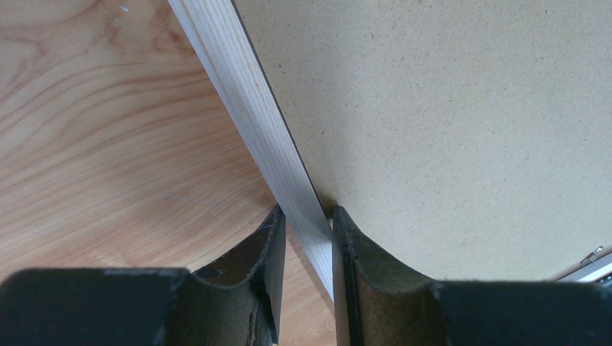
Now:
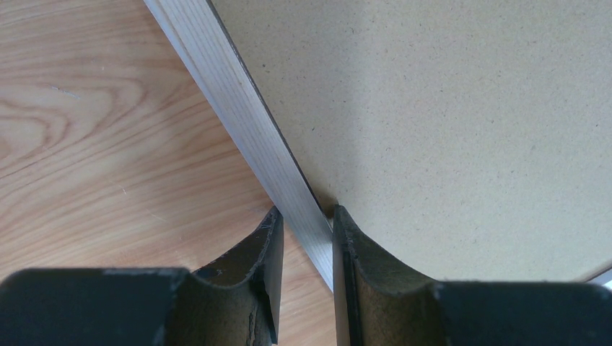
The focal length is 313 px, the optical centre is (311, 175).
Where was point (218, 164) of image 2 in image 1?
[111, 152]
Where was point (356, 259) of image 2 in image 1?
on the gripper
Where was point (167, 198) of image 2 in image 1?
[62, 196]
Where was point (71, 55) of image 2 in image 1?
out of view
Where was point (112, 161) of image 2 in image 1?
out of view
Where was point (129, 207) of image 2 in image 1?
[17, 211]
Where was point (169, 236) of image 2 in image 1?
[80, 236]
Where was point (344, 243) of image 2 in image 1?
on the gripper
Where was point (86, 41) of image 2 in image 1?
out of view
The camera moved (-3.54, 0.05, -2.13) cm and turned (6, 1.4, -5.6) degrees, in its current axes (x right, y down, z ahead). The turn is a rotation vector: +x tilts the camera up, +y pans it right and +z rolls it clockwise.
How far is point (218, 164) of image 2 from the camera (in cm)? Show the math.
In image 1: (111, 152)
Lens distortion: small
Without the rotation = (111, 152) rotated by (-6, -1.4, 5.6) degrees = (103, 165)
Disparity in x = 103 - 218 = -115 px
Pixels from centre = 103 - 311 = -208 px
Depth = (focal length * move right - pixels from centre * move ahead) / disparity = (313 * (-3.54) - (-208) * (-2.13)) / (-115) = (-1108.02 - 443.04) / (-115) = -1551.06 / (-115) = 13.5 cm
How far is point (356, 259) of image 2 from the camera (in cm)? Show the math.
In image 1: it moves with the camera, so can't triangulate
Depth ≈ 8.4 cm
